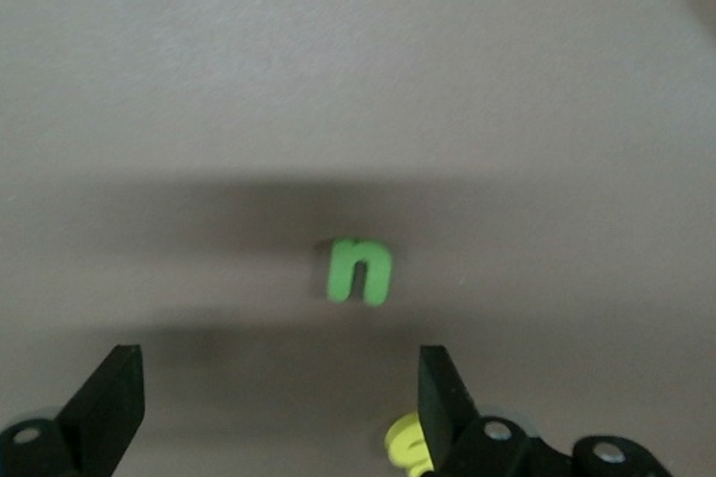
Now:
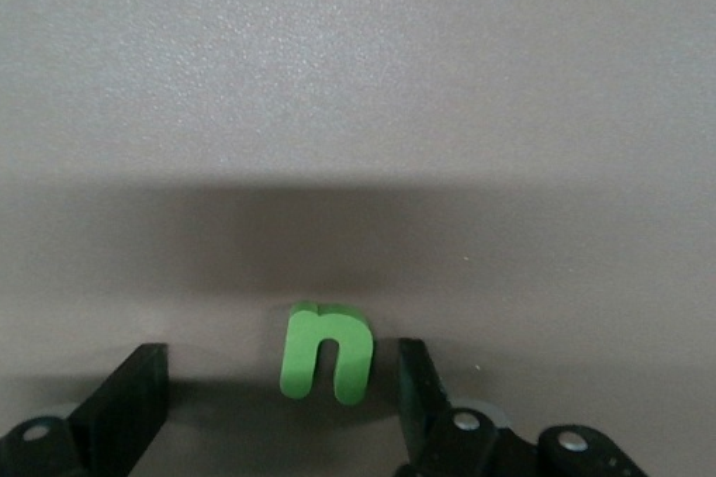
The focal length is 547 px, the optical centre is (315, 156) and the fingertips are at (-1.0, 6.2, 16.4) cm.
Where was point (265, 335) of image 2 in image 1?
[314, 259]
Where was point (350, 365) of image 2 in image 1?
[376, 277]
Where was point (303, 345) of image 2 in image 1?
[343, 264]
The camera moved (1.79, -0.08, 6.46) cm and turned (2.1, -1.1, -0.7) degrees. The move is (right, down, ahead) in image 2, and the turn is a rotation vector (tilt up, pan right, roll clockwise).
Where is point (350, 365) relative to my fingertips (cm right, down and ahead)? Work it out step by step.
Match in image 1: (376, 277)
Lens distortion: small
Corrected for the turn = (376, 277) rotated by (-2.1, 1.1, 0.7) degrees = (386, 299)
Parallax in y = 299 - 365 = -66 px
Pixels from centre = 299 - 156 = 143 px
Depth = (focal length · move down - pixels from centre · move ahead) / parallax = (547 · (-0.08) - 143 · 6.46) / (-66) = (-43.76 - 923.78) / (-66) = -967.54 / (-66) = 14.7 cm
Right of the camera = (x - centre x) · depth / focal length = (350 - 315) · 14.7 / 547 = 0.9 cm
Down from the camera = (y - centre y) · depth / focal length = (365 - 156) · 14.7 / 547 = 5.6 cm
Offset = (right, down, depth) - fingertips = (0.9, 5.6, 14.7) - (-1.0, 6.2, 16.4) = (1.9, -0.6, -1.7) cm
Between the fingers? maybe
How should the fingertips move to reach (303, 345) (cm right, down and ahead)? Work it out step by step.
Match in image 1: (343, 264)
Lens distortion: small
Corrected for the turn = (343, 264) rotated by (-2.1, 1.1, 0.7) degrees = (352, 286)
Parallax in y = 286 - 345 = -59 px
Pixels from centre = 286 - 156 = 130 px
Depth = (focal length · move down - pixels from centre · move ahead) / parallax = (547 · (-0.08) - 130 · 6.46) / (-59) = (-43.76 - 839.8) / (-59) = -883.56 / (-59) = 15.0 cm
Right of the camera = (x - centre x) · depth / focal length = (303 - 315) · 15.0 / 547 = -0.3 cm
Down from the camera = (y - centre y) · depth / focal length = (345 - 156) · 15.0 / 547 = 5.2 cm
Offset = (right, down, depth) - fingertips = (-0.3, 5.2, 15.0) - (-1.0, 6.2, 16.4) = (0.7, -1.0, -1.4) cm
Between the fingers? maybe
